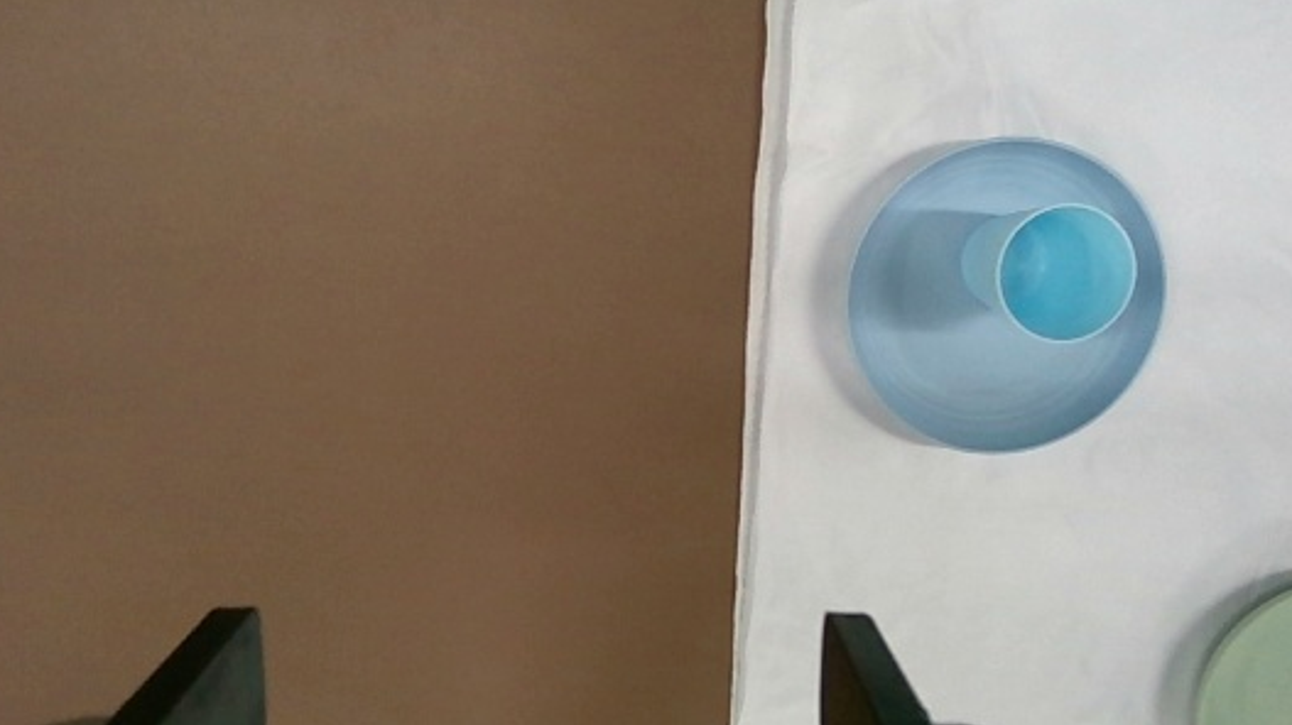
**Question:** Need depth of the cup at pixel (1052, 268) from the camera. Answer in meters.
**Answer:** Approximately 0.560 metres

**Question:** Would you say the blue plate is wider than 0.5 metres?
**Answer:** No

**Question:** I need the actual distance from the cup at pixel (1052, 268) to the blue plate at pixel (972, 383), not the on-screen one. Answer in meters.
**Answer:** Approximately 0.088 metres

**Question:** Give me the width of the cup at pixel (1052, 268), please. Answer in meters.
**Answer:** Approximately 0.093 metres

